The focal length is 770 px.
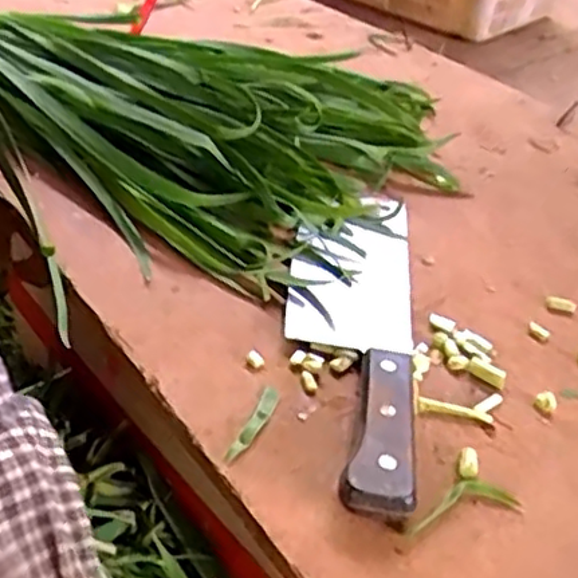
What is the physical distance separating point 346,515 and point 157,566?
0.891 feet

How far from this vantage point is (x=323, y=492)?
0.347 meters

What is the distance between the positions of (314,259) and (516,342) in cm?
12.8

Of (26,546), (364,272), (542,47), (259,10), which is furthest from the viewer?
(542,47)

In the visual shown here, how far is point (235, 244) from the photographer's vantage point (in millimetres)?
483

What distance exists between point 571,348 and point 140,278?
250 mm

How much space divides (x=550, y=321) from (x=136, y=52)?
0.374 metres

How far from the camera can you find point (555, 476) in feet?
1.224

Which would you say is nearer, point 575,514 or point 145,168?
point 575,514

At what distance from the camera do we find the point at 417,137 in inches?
23.94

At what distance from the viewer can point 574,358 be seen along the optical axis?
442mm

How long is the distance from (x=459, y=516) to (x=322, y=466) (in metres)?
0.063

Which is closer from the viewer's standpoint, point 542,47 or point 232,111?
point 232,111

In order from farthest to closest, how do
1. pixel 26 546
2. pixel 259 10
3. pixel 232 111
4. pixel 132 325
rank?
1. pixel 259 10
2. pixel 232 111
3. pixel 132 325
4. pixel 26 546

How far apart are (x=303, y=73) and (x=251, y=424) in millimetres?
338

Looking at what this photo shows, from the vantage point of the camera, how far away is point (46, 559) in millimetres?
261

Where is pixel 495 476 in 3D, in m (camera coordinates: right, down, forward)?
(0.096, 0.087, 0.370)

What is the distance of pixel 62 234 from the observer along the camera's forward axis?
1.584 feet

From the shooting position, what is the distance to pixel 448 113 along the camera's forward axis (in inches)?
28.25

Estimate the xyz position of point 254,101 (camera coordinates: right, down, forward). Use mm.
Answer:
(-25, -136, 558)

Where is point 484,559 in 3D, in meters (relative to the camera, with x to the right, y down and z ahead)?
(0.081, 0.113, 0.331)

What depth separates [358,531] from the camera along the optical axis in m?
0.334

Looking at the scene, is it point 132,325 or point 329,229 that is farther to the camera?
point 329,229
